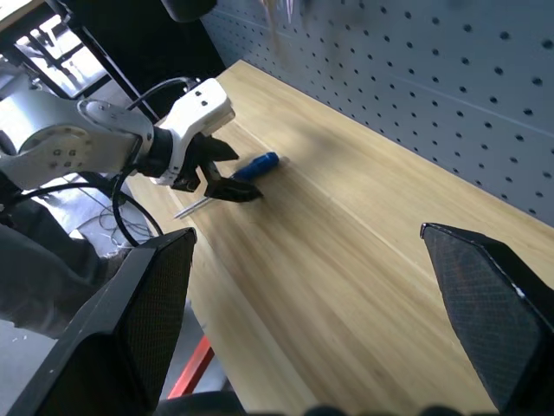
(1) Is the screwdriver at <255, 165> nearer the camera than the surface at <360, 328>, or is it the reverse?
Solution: the surface at <360, 328>
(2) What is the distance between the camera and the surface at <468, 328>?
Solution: 81 millimetres
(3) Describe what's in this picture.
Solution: A white robot arm with a black gripper reaches over a blue-handled screwdriver on a light wood tabletop beside a grey perforated panel, with two dark gripper jaws in the foreground.
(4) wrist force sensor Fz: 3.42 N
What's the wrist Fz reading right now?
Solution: 3.42 N
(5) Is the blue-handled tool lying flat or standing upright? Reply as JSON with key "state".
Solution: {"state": "lying flat"}
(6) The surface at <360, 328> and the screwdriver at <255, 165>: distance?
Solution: 227 millimetres
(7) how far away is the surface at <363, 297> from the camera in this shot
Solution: 304 millimetres
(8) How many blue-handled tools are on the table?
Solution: Just one
